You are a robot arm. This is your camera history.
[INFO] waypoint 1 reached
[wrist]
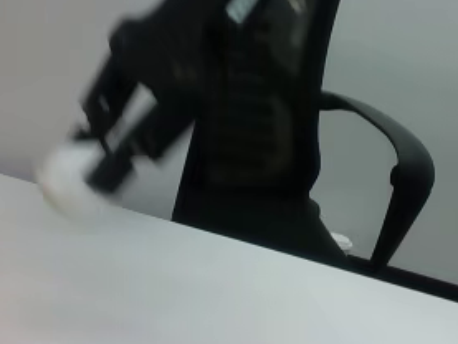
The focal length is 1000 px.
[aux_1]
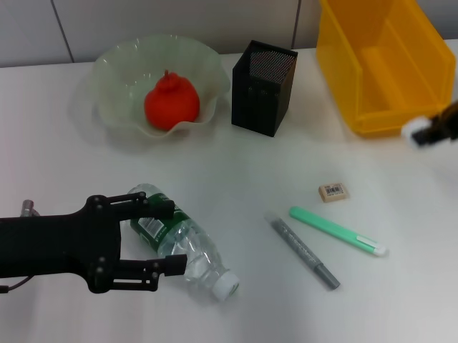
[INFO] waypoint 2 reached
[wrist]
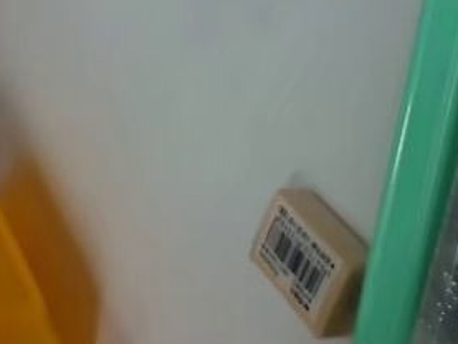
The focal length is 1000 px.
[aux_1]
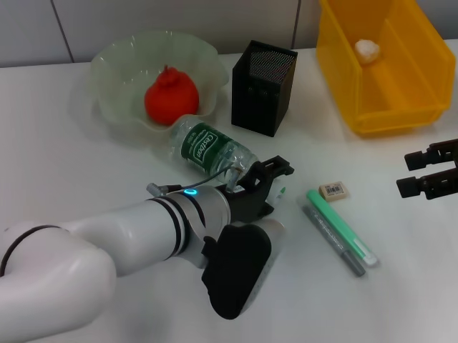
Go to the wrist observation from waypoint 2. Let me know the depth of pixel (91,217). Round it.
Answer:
1 foot
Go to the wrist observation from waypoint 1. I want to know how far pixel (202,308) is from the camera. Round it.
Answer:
2 feet
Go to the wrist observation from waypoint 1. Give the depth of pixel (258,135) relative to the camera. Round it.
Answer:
6 feet
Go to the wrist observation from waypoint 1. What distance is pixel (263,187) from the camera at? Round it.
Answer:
6 feet
